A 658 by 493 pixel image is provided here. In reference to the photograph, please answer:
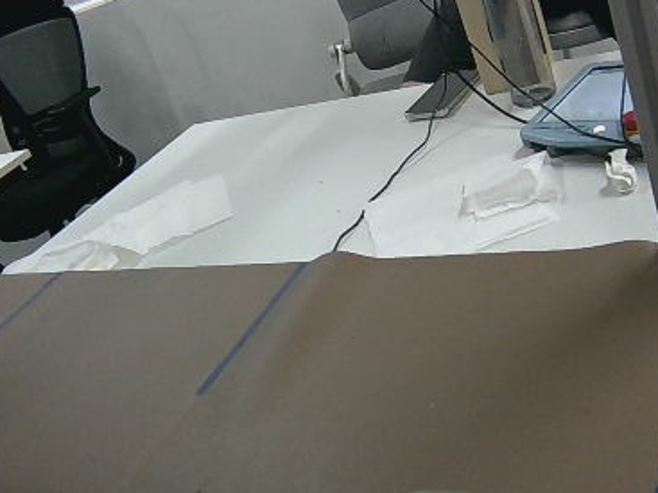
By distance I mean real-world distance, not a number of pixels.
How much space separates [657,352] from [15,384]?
0.644 metres

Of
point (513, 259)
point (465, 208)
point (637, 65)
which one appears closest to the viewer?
point (637, 65)

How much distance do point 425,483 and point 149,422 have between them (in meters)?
0.286

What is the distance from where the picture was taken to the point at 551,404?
55.2cm

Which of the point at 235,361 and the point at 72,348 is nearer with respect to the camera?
the point at 235,361

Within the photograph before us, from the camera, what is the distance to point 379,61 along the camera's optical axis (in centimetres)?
253.8

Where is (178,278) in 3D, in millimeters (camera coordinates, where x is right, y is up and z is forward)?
(-170, -36, 948)

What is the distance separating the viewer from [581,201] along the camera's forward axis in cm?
94.3

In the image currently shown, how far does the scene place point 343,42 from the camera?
8.690 feet

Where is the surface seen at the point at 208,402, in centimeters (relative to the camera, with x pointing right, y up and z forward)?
(-10.2, -13.3, 71.2)

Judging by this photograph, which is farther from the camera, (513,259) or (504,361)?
(513,259)

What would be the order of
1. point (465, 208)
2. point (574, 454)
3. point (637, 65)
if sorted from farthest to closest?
point (465, 208), point (637, 65), point (574, 454)

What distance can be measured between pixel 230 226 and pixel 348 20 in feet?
4.808

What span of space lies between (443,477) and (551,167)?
1.962ft

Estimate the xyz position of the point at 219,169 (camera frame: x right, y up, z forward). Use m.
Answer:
(-0.198, 0.140, 1.513)

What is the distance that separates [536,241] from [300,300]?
28.7 cm

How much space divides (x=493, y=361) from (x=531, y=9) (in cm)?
72.5

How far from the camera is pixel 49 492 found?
27.36 inches

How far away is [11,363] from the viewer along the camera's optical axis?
0.930m

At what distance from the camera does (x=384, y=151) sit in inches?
50.60

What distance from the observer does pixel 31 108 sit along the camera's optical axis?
3.103 meters

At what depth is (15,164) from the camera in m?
2.140
